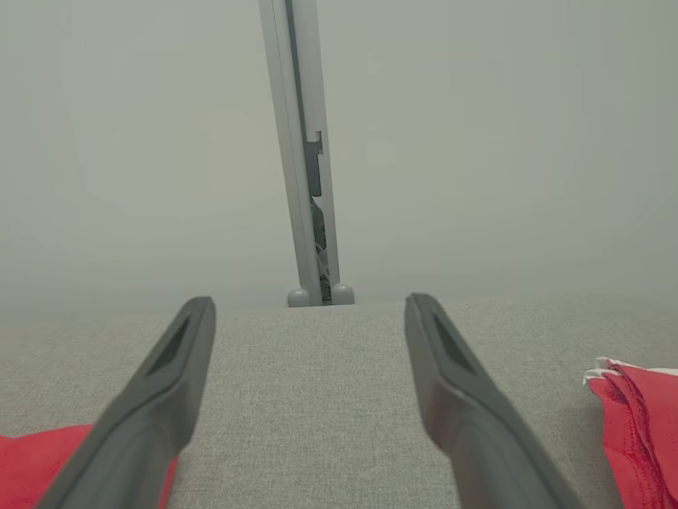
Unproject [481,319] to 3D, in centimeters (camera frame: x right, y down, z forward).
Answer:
(13.6, 6.4, 46.6)

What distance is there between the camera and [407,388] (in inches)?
14.63

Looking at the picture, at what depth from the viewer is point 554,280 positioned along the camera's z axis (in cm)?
80.1

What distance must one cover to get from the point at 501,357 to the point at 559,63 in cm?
47.5

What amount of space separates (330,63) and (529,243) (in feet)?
1.373

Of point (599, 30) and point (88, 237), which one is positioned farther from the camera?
point (88, 237)

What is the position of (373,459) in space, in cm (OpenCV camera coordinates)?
(2.2, 13.5, 30.9)

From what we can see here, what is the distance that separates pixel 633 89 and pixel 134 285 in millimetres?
833

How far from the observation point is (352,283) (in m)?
0.815

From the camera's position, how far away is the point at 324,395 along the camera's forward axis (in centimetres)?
36.8

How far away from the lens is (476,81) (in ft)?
2.267

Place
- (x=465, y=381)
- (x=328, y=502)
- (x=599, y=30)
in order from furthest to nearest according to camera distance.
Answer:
(x=599, y=30)
(x=328, y=502)
(x=465, y=381)

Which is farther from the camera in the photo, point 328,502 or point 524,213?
point 524,213

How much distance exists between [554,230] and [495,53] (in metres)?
0.287

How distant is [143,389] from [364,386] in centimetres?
31.1

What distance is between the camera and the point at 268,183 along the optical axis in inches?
29.48

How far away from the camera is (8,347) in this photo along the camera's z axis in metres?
0.482

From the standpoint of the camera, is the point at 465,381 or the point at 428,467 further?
the point at 428,467

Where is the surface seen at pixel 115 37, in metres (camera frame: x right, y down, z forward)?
(-0.327, -0.317, 0.669)

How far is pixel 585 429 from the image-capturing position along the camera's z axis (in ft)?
1.070

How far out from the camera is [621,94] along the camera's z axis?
2.263 ft

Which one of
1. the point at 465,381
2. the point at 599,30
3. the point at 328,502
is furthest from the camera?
the point at 599,30

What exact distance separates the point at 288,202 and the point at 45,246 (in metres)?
0.432
